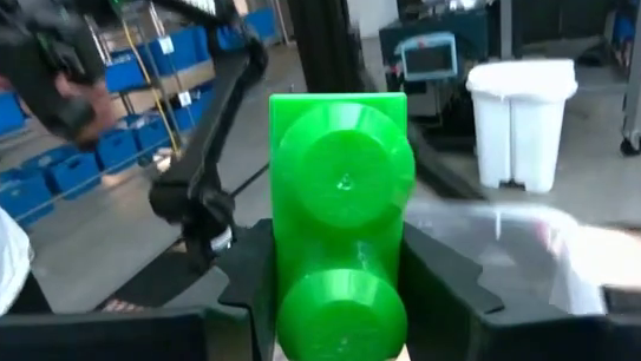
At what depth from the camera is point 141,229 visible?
2.45 m

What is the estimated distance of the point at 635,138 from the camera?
2.08 m

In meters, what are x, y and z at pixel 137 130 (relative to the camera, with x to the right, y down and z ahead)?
(-1.444, -0.395, 2.930)

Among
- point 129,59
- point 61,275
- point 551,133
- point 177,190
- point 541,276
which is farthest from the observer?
point 129,59

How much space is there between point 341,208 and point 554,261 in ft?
0.84

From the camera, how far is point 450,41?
206.5cm

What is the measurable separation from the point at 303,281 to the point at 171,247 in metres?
2.33

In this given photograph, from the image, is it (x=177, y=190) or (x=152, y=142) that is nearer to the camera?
(x=177, y=190)

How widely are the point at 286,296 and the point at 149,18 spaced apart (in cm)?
353.0

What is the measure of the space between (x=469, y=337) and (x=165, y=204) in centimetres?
45.9

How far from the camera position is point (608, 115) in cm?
256.9

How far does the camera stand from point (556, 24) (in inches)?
123.36

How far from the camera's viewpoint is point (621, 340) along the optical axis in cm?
3.9

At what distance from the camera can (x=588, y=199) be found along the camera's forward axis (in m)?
1.85

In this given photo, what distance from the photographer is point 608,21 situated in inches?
103.33

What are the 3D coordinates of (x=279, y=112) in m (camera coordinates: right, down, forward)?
(-0.010, -0.016, 0.087)

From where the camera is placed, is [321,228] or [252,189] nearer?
[321,228]

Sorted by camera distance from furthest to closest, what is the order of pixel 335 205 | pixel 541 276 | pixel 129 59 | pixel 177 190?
pixel 129 59 > pixel 177 190 > pixel 541 276 > pixel 335 205

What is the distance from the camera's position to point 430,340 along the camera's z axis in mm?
80

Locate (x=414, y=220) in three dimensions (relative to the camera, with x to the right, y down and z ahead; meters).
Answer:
(0.079, 0.033, 0.328)

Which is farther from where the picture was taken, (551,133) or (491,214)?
(551,133)

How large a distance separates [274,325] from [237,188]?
2.60 m

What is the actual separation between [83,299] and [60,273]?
398mm
